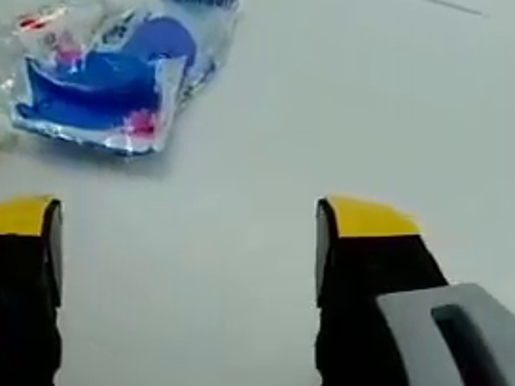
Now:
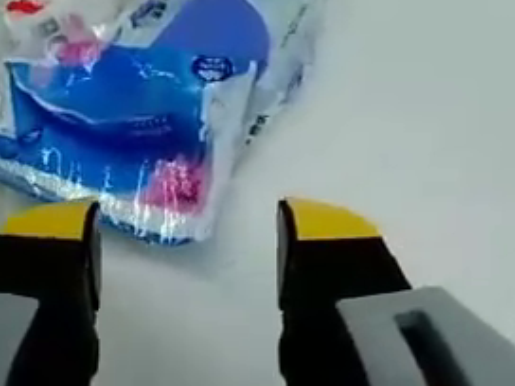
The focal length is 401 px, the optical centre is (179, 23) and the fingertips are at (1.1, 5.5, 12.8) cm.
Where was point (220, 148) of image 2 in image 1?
[167, 98]
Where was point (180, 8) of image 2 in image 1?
[136, 30]
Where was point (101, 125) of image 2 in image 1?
[93, 91]
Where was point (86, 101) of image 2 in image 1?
[83, 77]
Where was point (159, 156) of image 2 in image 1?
[128, 109]
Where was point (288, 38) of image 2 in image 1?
[208, 46]
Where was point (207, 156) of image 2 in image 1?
[159, 102]
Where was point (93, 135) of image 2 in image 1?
[86, 98]
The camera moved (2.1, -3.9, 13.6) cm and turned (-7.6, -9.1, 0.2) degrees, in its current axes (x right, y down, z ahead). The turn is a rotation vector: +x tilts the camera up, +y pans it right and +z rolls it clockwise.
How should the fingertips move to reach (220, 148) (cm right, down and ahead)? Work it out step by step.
In image 1: (167, 98)
Lens distortion: small
With the camera's turn undone = (167, 98) rotated by (7.6, 9.1, -0.2) degrees = (231, 44)
Parallax in y = 44 - 148 = -104 px
Pixels from centre = 44 - 23 = 21 px
Depth = (focal length * move down - pixels from centre * move ahead) / parallax = (401 * (-3.9) - 21 * 13.6) / (-104) = (-1563.9 - 285.6) / (-104) = -1849.5 / (-104) = 17.8 cm
Right of the camera ~ 1.9 cm
Down from the camera ~ 5.8 cm
Offset = (right, down, depth) - fingertips = (1.9, 5.8, 17.8) - (1.1, 5.5, 12.8) = (0.8, 0.3, 5.0) cm
Between the fingers? no
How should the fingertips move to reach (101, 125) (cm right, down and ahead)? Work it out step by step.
In image 1: (93, 91)
Lens distortion: small
With the camera's turn undone = (93, 91) rotated by (7.6, 9.1, -0.2) degrees = (159, 36)
Parallax in y = 36 - 125 = -89 px
Pixels from centre = 36 - 23 = 13 px
Depth = (focal length * move down - pixels from centre * move ahead) / parallax = (401 * (-3.9) - 13 * 13.6) / (-89) = (-1563.9 - 176.8) / (-89) = -1740.7 / (-89) = 19.6 cm
Right of the camera ~ -4.0 cm
Down from the camera ~ 5.2 cm
Offset = (right, down, depth) - fingertips = (-4.0, 5.2, 19.6) - (1.1, 5.5, 12.8) = (-5.1, -0.3, 6.8) cm
Between the fingers? no
